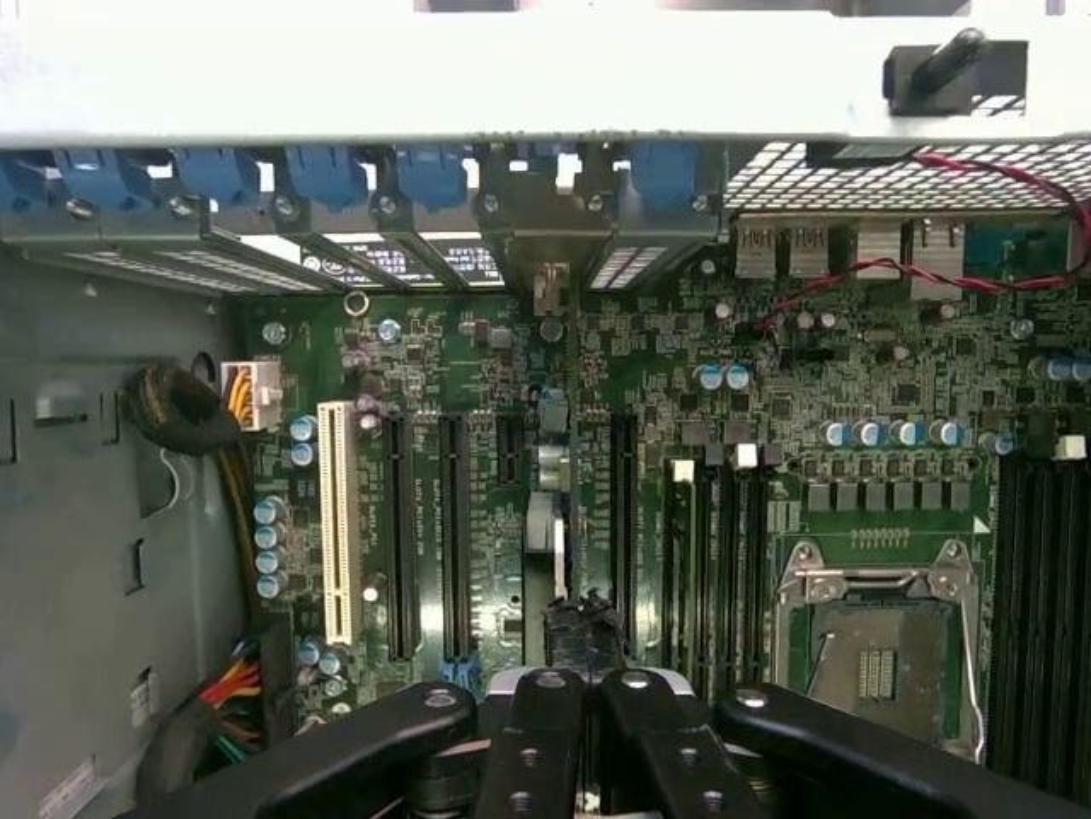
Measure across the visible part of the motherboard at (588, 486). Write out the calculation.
Actual size ≈ 27.6 cm
Edge pixels: (254, 465), (1001, 514)
Apparent size = √((1001 − 254)² + (514 − 465)²) = 749 px
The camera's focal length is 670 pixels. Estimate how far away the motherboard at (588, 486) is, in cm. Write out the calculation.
Depth = focal length × actual size / apparent size = 670 × 27.6 / 749 = 24.7 cm
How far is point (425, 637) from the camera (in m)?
0.249
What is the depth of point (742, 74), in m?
0.090
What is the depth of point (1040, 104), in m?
0.091
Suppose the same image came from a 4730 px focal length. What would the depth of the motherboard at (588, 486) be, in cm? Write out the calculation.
Depth = focal length × actual size / apparent size = 4730 × 27.6 / 749 = 174.3 cm
